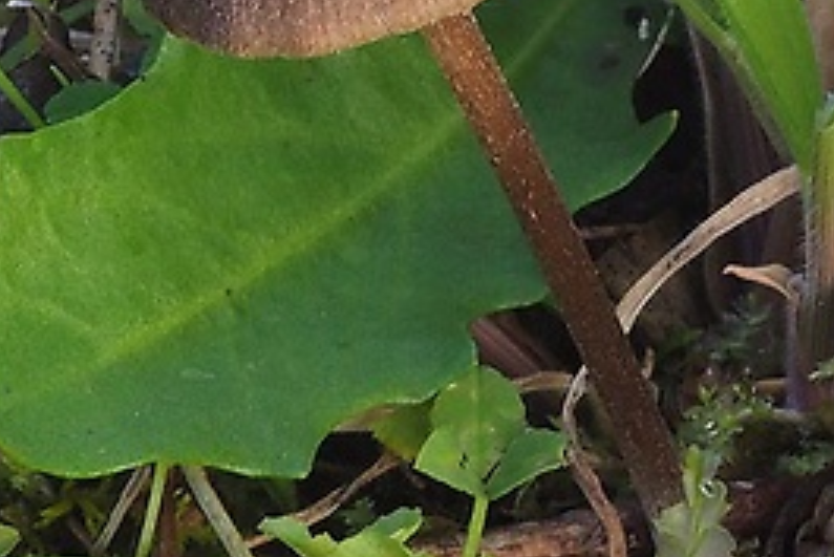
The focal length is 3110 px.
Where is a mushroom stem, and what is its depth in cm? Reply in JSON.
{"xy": [561, 259], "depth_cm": 16.6}
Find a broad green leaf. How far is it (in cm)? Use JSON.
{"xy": [265, 240], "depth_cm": 17.4}
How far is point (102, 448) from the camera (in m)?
0.162
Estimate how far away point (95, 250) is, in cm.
16.8
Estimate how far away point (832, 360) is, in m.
0.170
